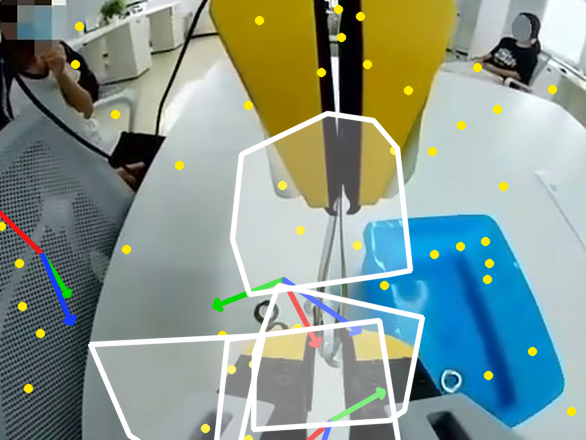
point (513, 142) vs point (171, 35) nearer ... point (513, 142)
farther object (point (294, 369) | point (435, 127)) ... point (435, 127)
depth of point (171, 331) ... 19 cm
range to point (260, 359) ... 8 cm
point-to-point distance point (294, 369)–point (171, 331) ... 15 cm
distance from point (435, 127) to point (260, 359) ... 43 cm
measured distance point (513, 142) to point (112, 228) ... 63 cm
